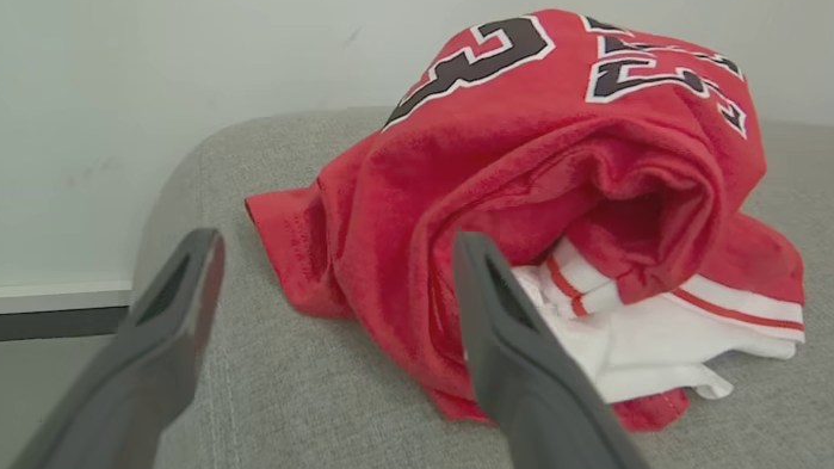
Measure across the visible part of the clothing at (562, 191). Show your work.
Real size ~ 18.0 cm
Opposite edges: (284, 290), (756, 123)
Apparent size = sqrt((756 - 284)**2 + (290 - 123)**2) = 501 px
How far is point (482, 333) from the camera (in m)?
0.086
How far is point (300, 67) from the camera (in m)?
0.511
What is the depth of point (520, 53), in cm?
20.9
